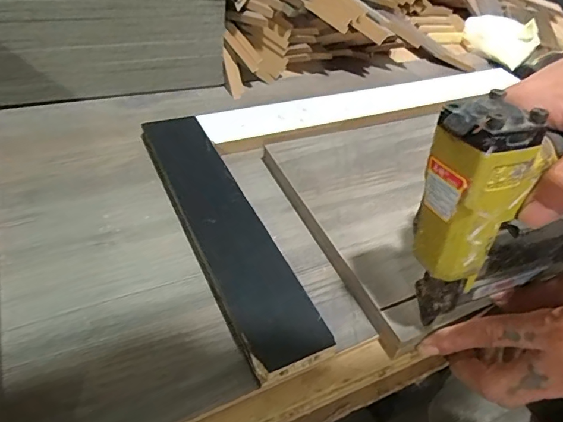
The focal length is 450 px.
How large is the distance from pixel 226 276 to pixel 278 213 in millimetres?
95

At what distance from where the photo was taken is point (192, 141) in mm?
435

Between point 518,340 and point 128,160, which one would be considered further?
point 128,160

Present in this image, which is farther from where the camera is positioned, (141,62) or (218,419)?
(141,62)

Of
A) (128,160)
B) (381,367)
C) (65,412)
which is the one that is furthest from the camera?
(128,160)

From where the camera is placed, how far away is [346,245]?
34.8 centimetres

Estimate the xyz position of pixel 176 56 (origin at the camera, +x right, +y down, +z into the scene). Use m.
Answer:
(-0.115, -0.172, 0.505)

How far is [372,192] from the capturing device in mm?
400

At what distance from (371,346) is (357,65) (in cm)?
43.9

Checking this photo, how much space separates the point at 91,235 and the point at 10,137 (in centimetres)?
16.5

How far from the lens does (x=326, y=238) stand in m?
0.364

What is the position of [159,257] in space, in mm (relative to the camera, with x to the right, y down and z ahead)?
(-92, 36, 347)

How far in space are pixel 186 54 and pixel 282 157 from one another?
0.600 feet

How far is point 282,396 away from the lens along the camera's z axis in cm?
28.1

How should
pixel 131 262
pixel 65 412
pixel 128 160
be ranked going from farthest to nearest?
1. pixel 128 160
2. pixel 131 262
3. pixel 65 412

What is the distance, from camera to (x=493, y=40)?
2.271ft

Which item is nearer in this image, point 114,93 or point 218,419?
point 218,419

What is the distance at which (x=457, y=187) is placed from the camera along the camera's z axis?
0.723 ft

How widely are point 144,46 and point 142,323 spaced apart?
311mm

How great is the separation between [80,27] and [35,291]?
26.7cm

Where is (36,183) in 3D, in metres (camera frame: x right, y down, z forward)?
(-0.207, -0.023, 0.393)

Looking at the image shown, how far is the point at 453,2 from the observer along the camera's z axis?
81.7 centimetres

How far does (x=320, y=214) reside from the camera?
373mm
